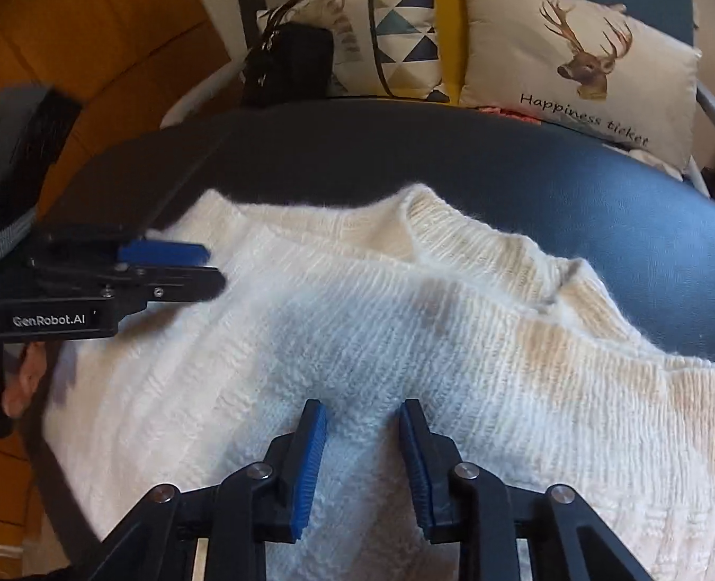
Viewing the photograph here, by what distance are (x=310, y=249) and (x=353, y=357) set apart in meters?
0.07

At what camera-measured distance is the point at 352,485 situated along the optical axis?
0.11 m

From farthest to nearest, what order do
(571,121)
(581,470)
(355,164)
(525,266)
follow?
(571,121)
(355,164)
(525,266)
(581,470)

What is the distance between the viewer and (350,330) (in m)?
0.15

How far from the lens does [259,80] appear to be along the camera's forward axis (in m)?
0.64

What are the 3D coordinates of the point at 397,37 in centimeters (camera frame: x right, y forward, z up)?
(7.5, 51.5, 51.2)

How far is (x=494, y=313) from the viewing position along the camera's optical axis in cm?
13.3

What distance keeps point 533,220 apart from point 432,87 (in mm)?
570

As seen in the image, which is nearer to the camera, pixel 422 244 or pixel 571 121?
pixel 422 244

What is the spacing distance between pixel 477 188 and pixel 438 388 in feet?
0.43

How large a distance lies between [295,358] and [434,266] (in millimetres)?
79

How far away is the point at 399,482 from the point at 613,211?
0.20 m

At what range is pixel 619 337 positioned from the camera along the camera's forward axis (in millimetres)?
114

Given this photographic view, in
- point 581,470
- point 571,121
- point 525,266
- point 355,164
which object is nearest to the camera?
point 581,470

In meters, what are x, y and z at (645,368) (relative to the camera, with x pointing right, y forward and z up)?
(0.126, 0.100, -0.031)

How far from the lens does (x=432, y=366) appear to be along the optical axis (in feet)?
0.42

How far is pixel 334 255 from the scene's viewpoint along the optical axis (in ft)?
0.58

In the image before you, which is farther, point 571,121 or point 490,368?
point 571,121

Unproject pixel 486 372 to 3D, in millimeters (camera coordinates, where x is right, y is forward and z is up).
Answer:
(51, 121, -32)

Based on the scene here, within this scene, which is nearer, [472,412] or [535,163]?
[472,412]

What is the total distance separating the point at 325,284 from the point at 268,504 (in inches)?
4.47

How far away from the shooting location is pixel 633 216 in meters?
0.16

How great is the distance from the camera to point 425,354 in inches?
5.18
